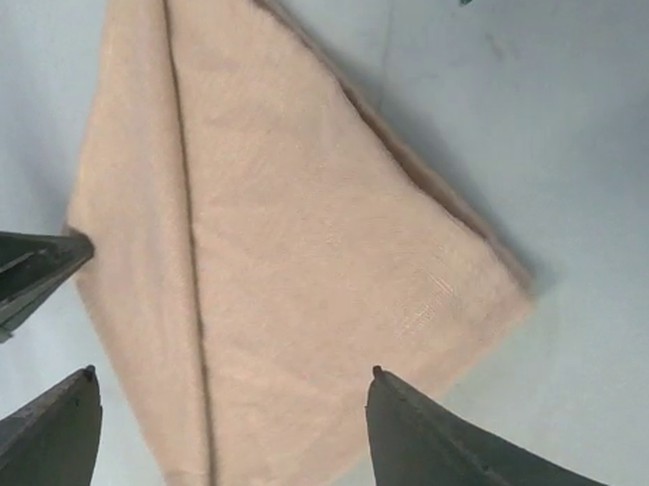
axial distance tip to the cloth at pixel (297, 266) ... 0.097 metres
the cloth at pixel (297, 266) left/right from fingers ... 0.027 metres right
